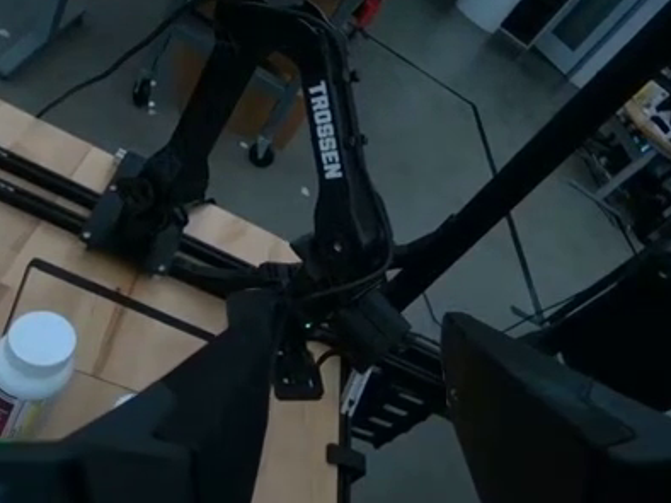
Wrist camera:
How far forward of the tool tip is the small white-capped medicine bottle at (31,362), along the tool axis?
0.273 metres
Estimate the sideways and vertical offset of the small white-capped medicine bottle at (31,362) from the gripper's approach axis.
left: 0.231 metres and down: 0.176 metres
